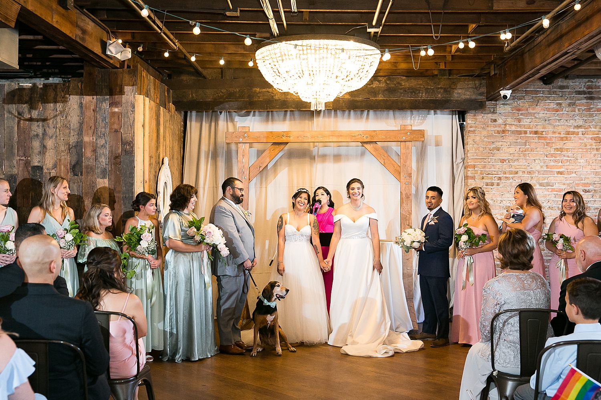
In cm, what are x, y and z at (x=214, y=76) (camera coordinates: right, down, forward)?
(-123, -177, 777)

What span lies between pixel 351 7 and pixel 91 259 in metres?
3.23

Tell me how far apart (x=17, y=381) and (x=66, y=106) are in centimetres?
476

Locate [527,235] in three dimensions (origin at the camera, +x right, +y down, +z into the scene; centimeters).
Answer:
(146, 23, 349)

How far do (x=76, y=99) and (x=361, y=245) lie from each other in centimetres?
362

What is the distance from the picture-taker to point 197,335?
534 centimetres

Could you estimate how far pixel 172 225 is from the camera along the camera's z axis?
210 inches

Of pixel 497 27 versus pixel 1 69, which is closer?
pixel 497 27

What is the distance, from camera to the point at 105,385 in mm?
2801

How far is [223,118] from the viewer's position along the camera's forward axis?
815cm

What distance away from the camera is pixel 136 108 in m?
6.12

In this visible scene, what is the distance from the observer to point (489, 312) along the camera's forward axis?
3.40 m

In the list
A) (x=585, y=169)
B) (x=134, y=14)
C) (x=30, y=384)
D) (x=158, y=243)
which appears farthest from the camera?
(x=585, y=169)

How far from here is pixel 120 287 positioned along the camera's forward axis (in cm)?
327

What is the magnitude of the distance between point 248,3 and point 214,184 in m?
3.61

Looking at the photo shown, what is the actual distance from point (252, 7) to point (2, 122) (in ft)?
10.9

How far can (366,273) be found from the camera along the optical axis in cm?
608

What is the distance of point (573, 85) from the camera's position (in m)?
7.69

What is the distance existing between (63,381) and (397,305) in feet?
15.4

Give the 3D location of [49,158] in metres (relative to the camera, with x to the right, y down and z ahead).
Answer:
(-2.84, -0.47, 6.14)

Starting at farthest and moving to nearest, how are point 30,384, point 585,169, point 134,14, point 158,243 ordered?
point 585,169 → point 158,243 → point 134,14 → point 30,384

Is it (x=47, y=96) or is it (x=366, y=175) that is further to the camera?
(x=366, y=175)
